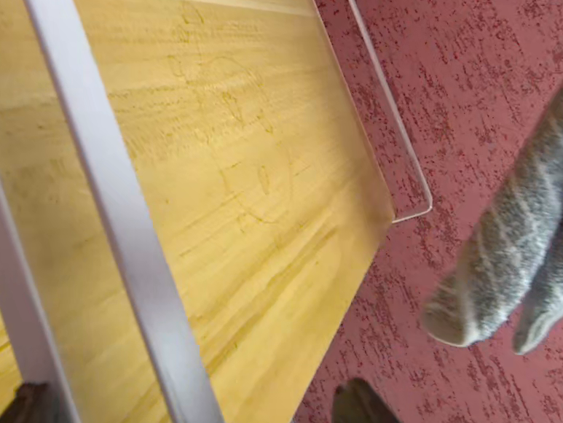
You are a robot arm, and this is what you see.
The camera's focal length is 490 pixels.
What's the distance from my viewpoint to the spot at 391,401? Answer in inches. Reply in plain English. The spot at 391,401 lies at roughly 33.1 inches from the camera.
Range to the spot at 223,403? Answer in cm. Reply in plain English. The z-distance from the camera to the spot at 223,403 is 14.0 centimeters.
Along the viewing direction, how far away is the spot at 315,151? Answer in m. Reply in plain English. Measured from the camera, the spot at 315,151 is 0.258 meters away.
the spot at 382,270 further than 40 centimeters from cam Yes
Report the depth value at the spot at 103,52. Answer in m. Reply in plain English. The spot at 103,52 has a depth from the camera of 0.127 meters.
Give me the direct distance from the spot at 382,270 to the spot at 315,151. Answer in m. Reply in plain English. The spot at 315,151 lies at a distance from the spot at 382,270 of about 0.559 meters.
